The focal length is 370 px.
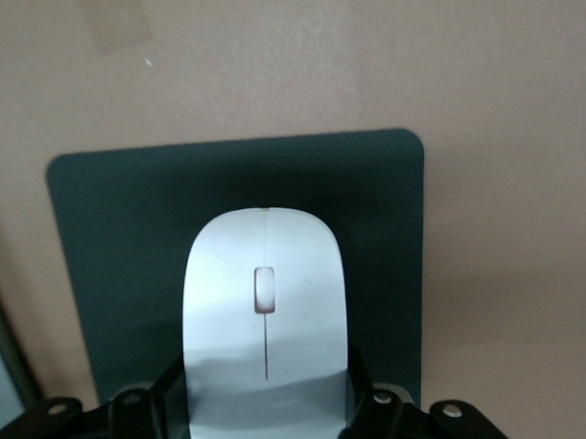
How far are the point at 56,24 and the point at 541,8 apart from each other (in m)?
0.191

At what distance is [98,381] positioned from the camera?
18.3 centimetres

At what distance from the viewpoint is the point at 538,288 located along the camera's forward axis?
17.4 cm

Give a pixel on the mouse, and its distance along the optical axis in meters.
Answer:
[265,312], 0.125 meters

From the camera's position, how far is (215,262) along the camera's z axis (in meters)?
0.126

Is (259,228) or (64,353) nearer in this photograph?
(259,228)

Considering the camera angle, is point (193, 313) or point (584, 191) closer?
point (193, 313)

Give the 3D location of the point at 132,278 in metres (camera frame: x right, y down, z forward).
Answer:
(-0.074, 0.027, 0.170)

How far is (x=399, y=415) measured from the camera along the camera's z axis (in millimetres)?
105

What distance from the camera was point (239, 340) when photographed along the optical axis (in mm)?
123

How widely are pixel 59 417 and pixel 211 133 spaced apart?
0.110 meters

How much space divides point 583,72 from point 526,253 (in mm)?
79

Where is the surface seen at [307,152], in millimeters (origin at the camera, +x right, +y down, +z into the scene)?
(6, -28, 157)

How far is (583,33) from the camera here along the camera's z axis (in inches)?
5.83

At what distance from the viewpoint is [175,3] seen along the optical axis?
0.472 ft

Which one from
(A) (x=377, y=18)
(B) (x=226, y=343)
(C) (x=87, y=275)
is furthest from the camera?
(C) (x=87, y=275)

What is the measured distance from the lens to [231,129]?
0.155m

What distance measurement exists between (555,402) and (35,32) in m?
0.294
